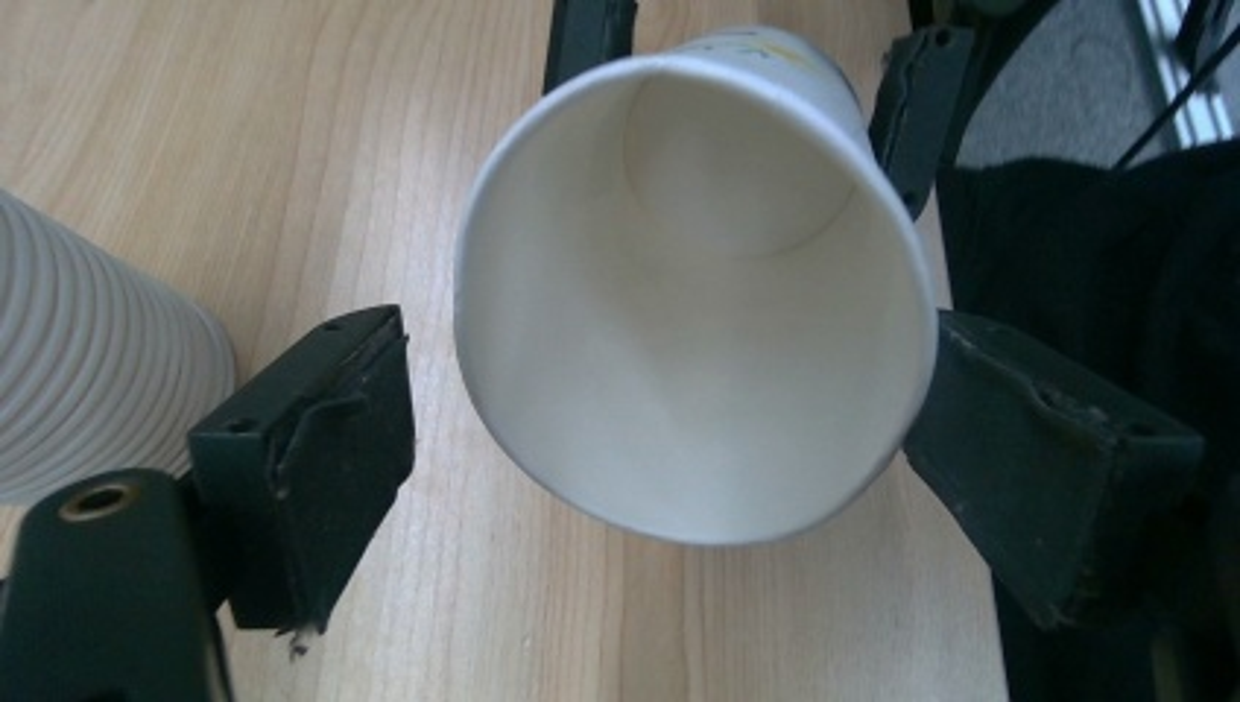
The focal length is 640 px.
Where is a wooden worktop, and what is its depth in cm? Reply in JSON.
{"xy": [220, 133], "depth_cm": 23.7}
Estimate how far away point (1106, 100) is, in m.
1.03
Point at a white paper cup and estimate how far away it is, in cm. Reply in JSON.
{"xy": [697, 314], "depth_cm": 12.1}
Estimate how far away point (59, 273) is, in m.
0.15
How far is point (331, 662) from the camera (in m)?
0.18
